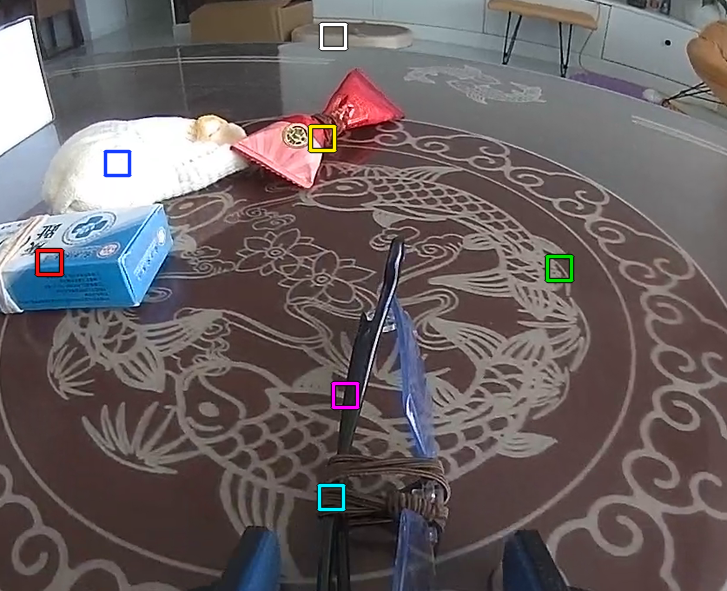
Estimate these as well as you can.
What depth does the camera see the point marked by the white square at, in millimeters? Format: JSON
{"result_mm": 2402}

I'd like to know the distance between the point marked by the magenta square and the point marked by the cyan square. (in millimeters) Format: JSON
{"result_mm": 35}

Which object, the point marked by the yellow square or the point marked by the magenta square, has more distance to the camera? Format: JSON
{"result": "point marked by the yellow square"}

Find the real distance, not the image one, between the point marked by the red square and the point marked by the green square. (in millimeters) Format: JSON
{"result_mm": 197}

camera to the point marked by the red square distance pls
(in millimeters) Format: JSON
{"result_mm": 178}

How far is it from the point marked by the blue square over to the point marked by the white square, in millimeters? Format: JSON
{"result_mm": 2502}

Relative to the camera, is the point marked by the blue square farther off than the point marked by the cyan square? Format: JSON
{"result": true}

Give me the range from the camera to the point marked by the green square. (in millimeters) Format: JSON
{"result_mm": 204}

